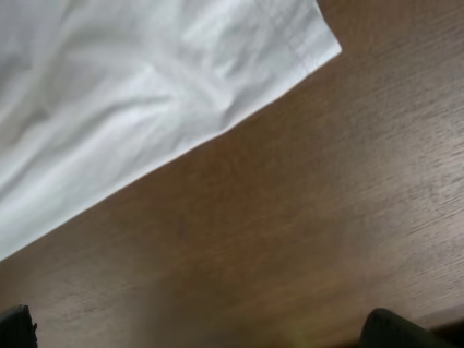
- Please say if the white cloth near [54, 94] is on the left or right of the tool.
- Left.
- What vertical offset, in the gripper frame, lies between the white cloth and the gripper's approach axis, in cm? Roughly is fine. Spell it out.
- Four centimetres up.
- Distance the end effector must still advance to come level with the white cloth, in cm? Roughly is fine. Spell it out.
- Sixteen centimetres.
